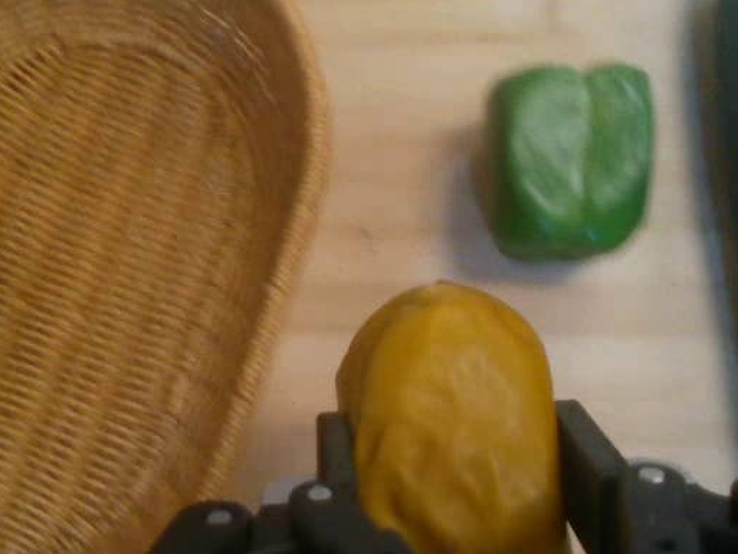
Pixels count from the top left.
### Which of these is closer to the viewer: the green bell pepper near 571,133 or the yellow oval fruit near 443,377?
yellow oval fruit

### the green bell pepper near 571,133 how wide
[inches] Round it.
2

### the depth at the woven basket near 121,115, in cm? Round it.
43

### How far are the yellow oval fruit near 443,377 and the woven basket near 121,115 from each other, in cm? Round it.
31

